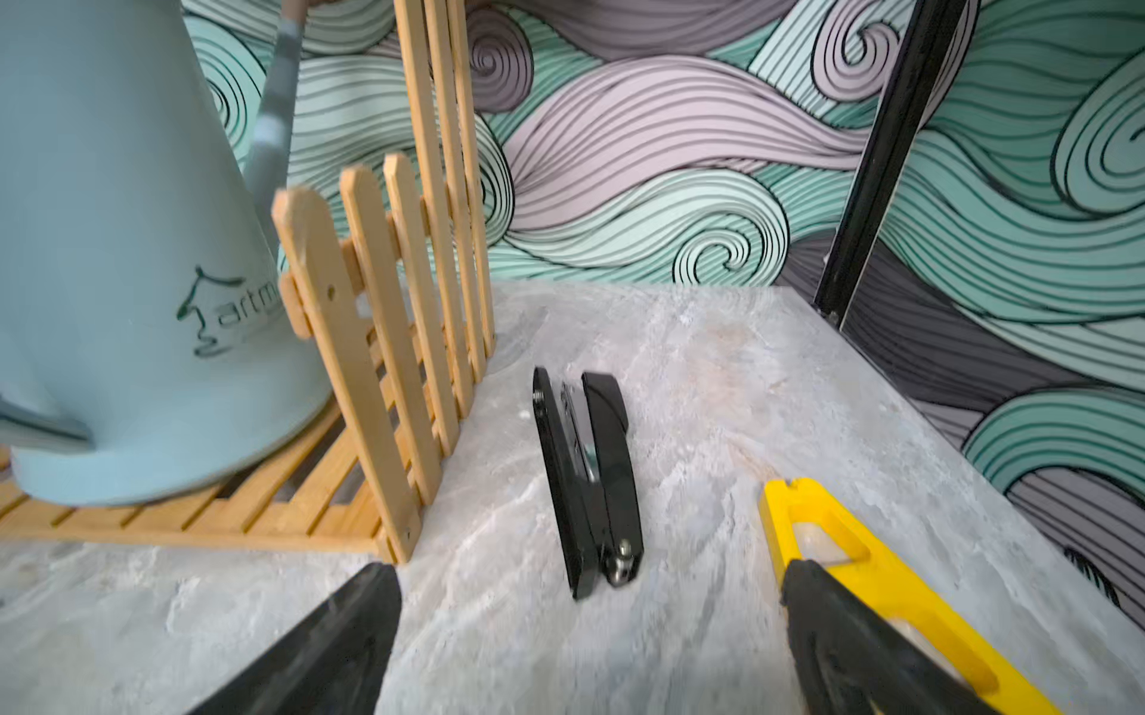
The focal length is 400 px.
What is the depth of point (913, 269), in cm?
42.5
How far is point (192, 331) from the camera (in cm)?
18.9
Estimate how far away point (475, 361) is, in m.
0.32
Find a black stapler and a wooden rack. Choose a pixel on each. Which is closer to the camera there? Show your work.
Black stapler: pixel (582, 425), depth ≈ 25.5 cm
Wooden rack: pixel (232, 515), depth ≈ 20.1 cm
Comparison: 20.1 < 25.5
Closer: wooden rack
